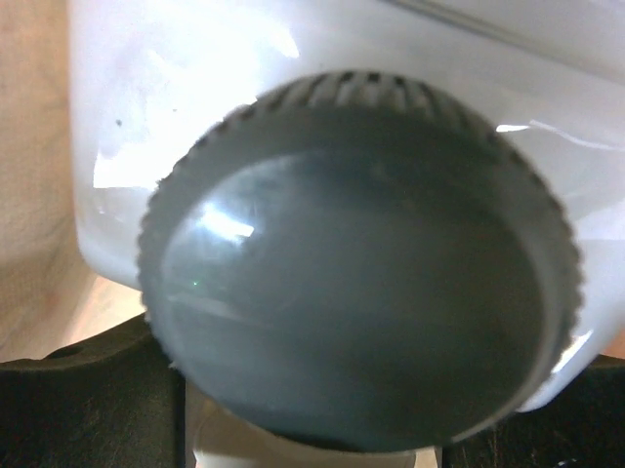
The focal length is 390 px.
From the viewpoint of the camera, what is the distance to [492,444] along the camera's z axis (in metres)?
0.039

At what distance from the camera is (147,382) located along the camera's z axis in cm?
4.5

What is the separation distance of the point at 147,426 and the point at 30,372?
0.016 meters

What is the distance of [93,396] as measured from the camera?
40mm

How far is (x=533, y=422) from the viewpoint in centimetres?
3.7

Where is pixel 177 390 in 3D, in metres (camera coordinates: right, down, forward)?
(-0.019, 0.020, 0.051)

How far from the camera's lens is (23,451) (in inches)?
1.26

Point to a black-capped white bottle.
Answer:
[352, 292]

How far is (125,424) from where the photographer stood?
0.139 feet

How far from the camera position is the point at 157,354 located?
4.7 cm

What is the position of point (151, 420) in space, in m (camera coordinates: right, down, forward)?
(-0.020, 0.022, 0.046)

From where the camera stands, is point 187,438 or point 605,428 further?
point 187,438

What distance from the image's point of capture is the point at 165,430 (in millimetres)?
48
